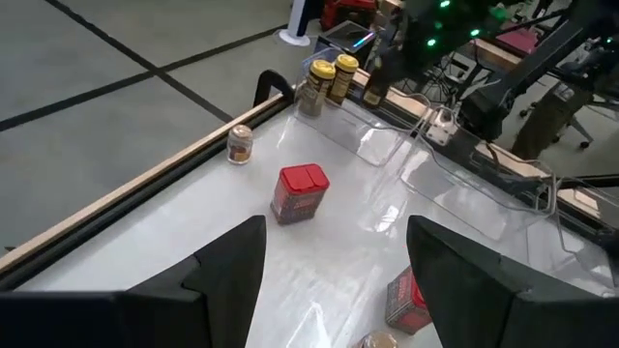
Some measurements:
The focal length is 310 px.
Q1. Distance of the surface at (59, 214) from the lens, in meters?
A1. 1.26 m

Q2. Which is nearer in depth, the surface at (539, 35) or the surface at (571, 171)?
A2. the surface at (539, 35)

Q3. Does the camera see the surface at (322, 256) at a greater distance than the surface at (269, 146)?
A3. no

Q4. Compute the depth of the surface at (59, 79) in camera coordinates. Use meters.
A4. 1.78 m

Q5. distance from camera to the surface at (442, 315), in meters?
A5. 0.08 m

